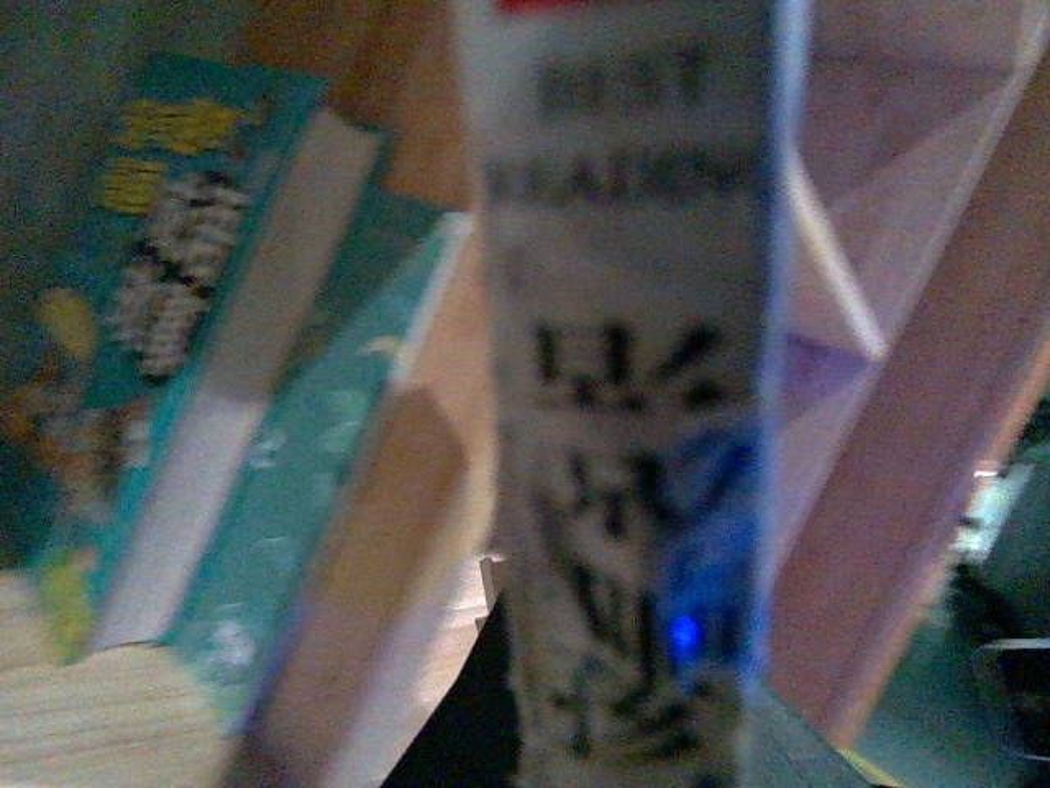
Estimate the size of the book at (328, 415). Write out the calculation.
Physical size ≈ 22.0 cm
Endpoints: (205, 686), (424, 205)
Apparent size = √((424 - 205)² + (686 - 205)²) = 529 px
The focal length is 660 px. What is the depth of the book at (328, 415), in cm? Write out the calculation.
Depth = focal length · physical size / apparent size = 660 · 22.0 / 529 = 27.4 cm
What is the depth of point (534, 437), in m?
0.061
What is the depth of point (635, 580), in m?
0.059
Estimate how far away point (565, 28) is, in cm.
5.1
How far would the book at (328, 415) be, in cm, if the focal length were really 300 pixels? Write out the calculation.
Depth = focal length · physical size / apparent size = 300 · 22.0 / 529 = 12.5 cm
